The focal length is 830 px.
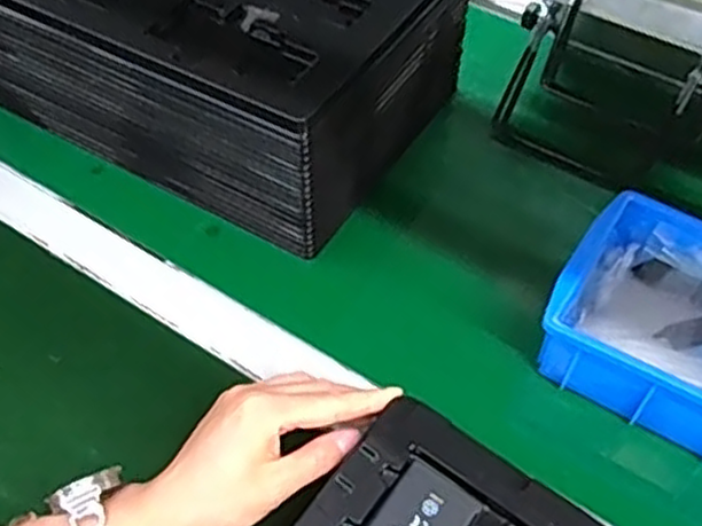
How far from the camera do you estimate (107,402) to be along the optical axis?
0.536 m

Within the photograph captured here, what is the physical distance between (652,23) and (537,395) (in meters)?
0.298

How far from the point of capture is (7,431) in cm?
52.6

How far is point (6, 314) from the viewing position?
1.874ft

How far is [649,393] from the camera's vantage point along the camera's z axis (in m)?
0.503

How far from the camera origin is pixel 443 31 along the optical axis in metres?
0.654

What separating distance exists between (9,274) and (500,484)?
1.230ft

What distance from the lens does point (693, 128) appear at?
0.637 m

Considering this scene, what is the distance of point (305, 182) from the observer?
0.560 m

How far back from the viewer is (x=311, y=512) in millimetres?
439

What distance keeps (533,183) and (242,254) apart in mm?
278

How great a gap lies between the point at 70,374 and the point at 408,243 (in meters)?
0.259

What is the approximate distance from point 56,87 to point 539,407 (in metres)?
0.447

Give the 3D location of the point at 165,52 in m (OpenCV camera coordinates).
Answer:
(-0.126, -0.141, 0.561)

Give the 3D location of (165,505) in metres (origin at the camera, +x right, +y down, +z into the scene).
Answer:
(-0.101, 0.133, 0.436)

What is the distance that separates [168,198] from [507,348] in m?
0.287

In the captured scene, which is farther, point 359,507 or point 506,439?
point 506,439

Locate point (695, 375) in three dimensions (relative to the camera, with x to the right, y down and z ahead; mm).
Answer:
(219, 73, 533)

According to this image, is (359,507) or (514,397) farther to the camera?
(514,397)

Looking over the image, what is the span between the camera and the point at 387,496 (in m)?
0.441
